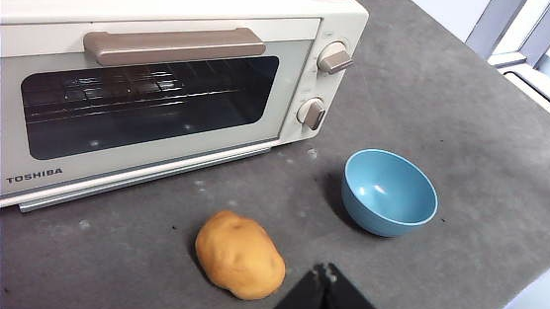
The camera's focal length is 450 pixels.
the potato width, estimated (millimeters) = 67
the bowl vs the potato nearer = potato
